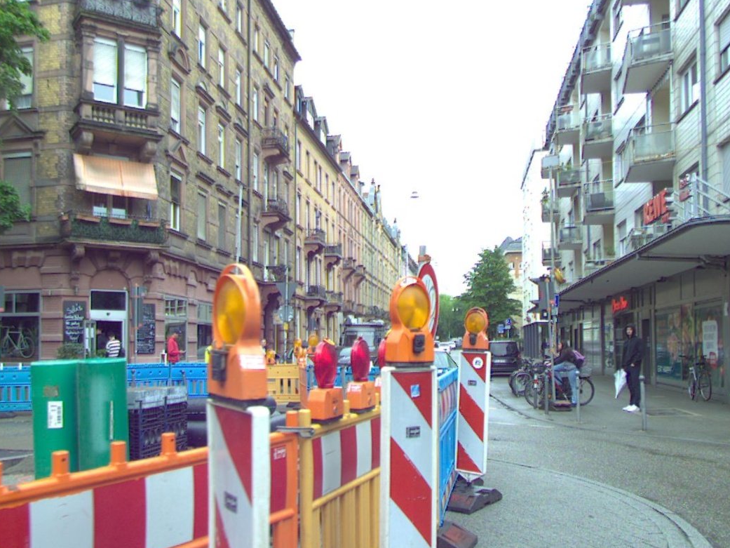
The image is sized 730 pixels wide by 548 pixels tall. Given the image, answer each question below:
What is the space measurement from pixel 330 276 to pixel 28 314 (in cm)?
3457

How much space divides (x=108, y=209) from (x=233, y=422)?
56.1ft

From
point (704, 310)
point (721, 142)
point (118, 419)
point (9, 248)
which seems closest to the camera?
point (118, 419)

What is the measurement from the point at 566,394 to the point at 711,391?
3.32 m

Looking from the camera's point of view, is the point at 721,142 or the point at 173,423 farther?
the point at 721,142

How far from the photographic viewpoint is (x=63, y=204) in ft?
69.5

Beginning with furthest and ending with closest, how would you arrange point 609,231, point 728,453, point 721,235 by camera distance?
1. point 609,231
2. point 721,235
3. point 728,453

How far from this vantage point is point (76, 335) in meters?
21.0

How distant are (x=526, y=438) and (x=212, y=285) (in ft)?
64.0

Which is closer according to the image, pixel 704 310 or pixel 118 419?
pixel 118 419

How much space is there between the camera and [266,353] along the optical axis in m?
36.5

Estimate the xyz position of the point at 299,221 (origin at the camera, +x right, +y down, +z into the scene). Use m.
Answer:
(-4.35, -3.24, 44.92)

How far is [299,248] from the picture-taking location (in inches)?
1764

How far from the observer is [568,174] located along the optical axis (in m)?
36.9

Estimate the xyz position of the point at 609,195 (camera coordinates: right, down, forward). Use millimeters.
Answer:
(10050, -3111, 30704)

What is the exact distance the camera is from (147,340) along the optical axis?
22349 mm

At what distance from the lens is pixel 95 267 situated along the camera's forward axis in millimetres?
21610

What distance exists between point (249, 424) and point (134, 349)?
16.4 meters

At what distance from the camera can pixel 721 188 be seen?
17.1 meters

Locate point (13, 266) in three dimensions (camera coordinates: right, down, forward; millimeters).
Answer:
(-11306, -235, 21285)

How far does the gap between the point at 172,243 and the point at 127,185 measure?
316 cm

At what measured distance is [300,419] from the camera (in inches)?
534

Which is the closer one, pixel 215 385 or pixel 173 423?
pixel 173 423
